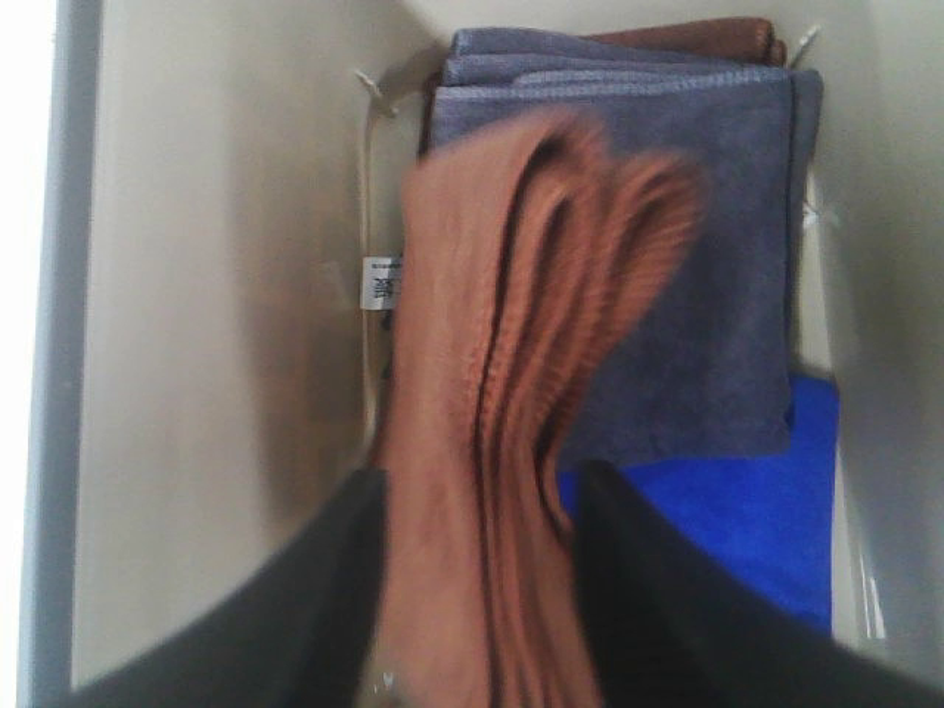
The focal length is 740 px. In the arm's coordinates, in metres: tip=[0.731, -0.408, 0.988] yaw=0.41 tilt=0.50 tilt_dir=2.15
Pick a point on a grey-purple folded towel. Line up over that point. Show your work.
Grey-purple folded towel: pixel (708, 266)
Spot straight below the gripper: (502, 458)
Error right in the picture ≈ 0.085 m
Error up in the picture ≈ 0.080 m
Picture right, in the arm's axes = (cos(yaw), sin(yaw)) = (cos(0.41), sin(0.41)) = (0.917, 0.399)
Picture up, in the arm's axes = (-sin(yaw), cos(yaw)) = (-0.399, 0.917)
Move = error right × picture right + error up × picture up = 0.085 × (0.917, 0.399) + 0.080 × (-0.399, 0.917) = (0.046, 0.107) m
Target = tip + move = (0.731, -0.408) + (0.046, 0.107) = (0.777, -0.301) m
Distance to move = √(0.046² + 0.107²) = 0.116 m
Already lined up (within 0.02 m)? 0.116 ≥ 0.02, so no
